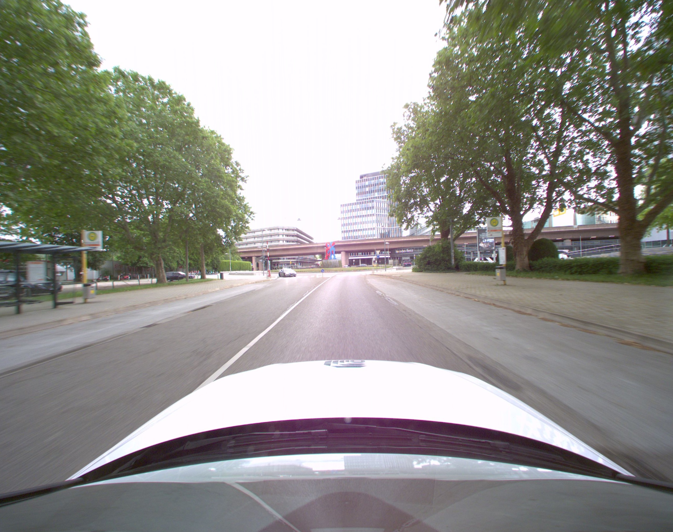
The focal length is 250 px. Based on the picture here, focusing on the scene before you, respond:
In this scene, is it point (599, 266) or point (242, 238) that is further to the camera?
point (242, 238)

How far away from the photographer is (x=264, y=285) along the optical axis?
24408 mm

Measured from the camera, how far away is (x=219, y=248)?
117 ft

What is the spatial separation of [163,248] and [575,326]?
31571mm

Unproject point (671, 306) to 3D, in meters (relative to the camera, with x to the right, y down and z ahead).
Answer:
(7.88, 0.99, 6.00)

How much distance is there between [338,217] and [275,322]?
24.8m

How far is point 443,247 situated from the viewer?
31.5 m

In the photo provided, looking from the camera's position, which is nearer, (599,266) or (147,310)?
(147,310)

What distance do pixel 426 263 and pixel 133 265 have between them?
52412 mm

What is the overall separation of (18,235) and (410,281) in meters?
42.8

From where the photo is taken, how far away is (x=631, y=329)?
4.50 metres

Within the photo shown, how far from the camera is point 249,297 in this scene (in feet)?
46.1

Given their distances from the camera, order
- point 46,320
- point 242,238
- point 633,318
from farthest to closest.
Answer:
1. point 242,238
2. point 46,320
3. point 633,318

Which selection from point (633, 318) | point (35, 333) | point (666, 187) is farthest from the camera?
point (666, 187)

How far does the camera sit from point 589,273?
14971 mm

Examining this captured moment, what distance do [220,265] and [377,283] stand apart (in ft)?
229

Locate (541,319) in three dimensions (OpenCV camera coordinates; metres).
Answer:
(4.93, 1.34, 6.19)

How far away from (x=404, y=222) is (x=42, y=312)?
122 feet

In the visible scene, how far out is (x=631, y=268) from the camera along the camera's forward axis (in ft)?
40.0

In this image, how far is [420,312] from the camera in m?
7.98

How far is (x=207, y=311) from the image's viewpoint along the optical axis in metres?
9.96

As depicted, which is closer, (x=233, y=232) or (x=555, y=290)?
(x=555, y=290)

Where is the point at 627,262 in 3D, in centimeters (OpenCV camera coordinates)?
(1393, -11, 1227)
